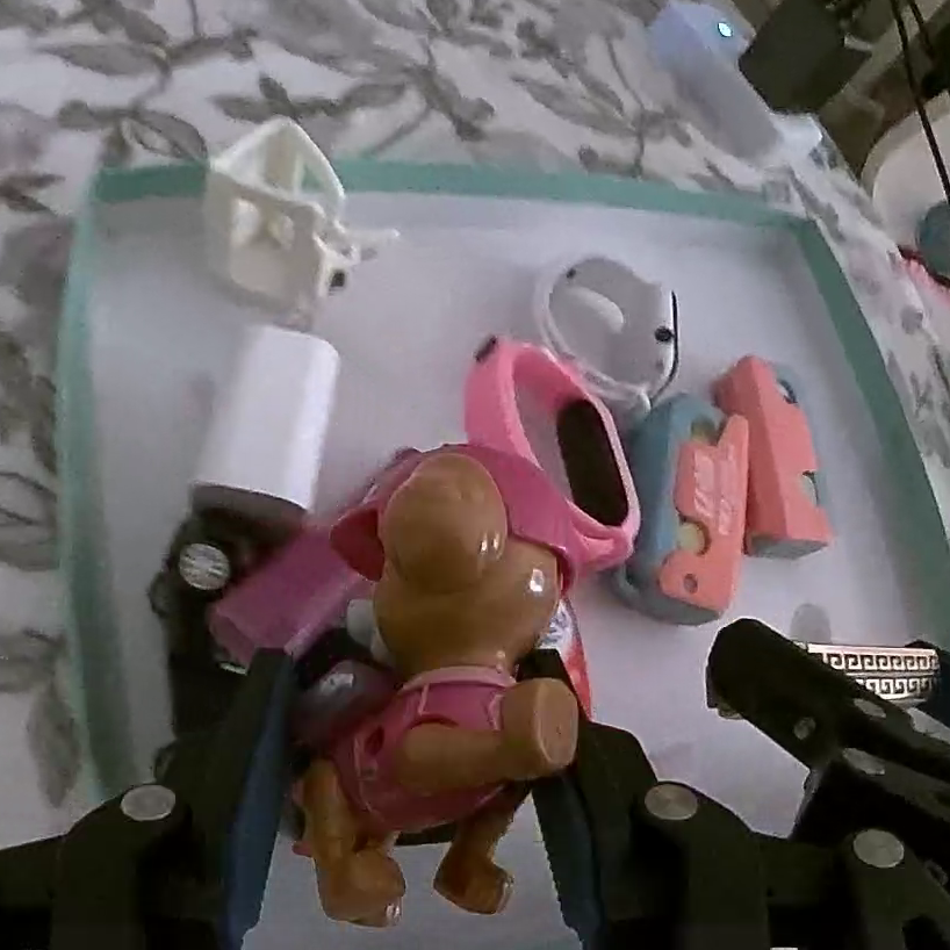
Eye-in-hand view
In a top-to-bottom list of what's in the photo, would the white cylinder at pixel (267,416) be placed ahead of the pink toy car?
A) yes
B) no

A) yes

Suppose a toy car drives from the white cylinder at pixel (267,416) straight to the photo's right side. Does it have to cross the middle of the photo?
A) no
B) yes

B) yes

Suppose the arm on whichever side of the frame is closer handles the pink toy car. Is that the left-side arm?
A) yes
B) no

A) yes

